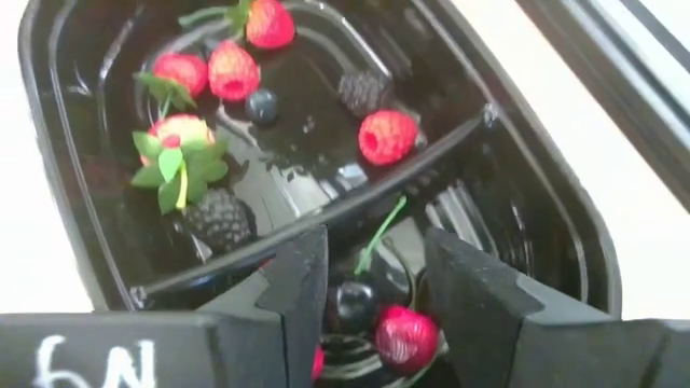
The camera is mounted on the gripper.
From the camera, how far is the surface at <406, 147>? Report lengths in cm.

15.4 centimeters

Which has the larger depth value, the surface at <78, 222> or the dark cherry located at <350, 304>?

the dark cherry located at <350, 304>

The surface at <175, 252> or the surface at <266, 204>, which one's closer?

the surface at <175, 252>

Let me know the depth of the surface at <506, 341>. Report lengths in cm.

6.7 centimeters

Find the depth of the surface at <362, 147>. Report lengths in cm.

15.9 centimeters

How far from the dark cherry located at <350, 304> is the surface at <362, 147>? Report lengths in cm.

6.8 centimeters

